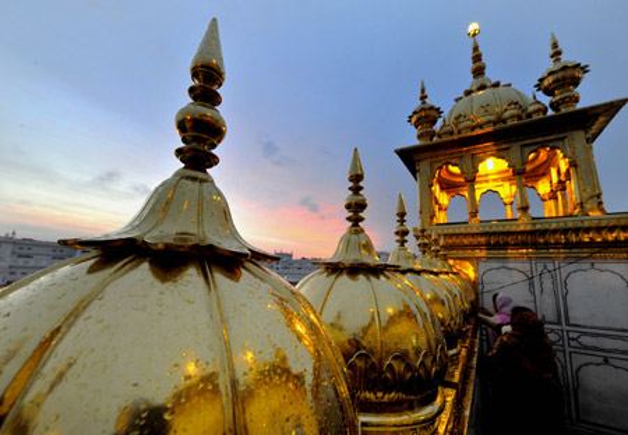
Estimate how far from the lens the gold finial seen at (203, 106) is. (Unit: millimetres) 925
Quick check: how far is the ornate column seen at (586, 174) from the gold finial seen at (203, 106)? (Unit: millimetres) 6077
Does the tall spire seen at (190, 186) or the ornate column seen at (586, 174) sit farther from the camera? ornate column
